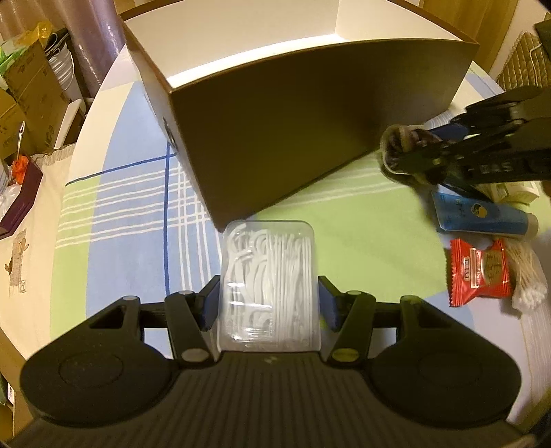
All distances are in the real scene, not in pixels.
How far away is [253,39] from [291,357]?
38.0 cm

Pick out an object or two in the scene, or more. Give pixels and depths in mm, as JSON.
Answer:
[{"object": "brown box", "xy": [293, 137], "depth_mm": 142}, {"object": "table", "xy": [362, 224], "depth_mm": 187}, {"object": "red snack pack", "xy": [478, 272], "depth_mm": 139}, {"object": "blue tube", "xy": [482, 215], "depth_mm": 174}]

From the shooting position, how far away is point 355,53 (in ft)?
0.359

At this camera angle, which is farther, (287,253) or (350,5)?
(350,5)

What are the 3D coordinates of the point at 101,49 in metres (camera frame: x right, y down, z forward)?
(-0.917, -0.922, 0.936)

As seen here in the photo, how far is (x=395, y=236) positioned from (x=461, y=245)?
0.182ft

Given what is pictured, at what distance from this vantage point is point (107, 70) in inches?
41.83

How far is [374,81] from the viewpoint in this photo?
0.137 m

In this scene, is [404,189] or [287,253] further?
[404,189]

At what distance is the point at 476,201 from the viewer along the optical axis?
0.603 ft

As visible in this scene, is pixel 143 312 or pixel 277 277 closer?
pixel 143 312

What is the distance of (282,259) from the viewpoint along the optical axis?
147 millimetres

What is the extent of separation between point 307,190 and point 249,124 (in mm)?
97

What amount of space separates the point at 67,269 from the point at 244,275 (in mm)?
159

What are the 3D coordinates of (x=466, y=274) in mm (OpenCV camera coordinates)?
(144, 40, 145)

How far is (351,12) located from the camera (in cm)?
29.7

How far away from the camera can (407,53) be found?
0.420 ft

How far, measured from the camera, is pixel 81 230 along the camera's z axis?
0.183 meters
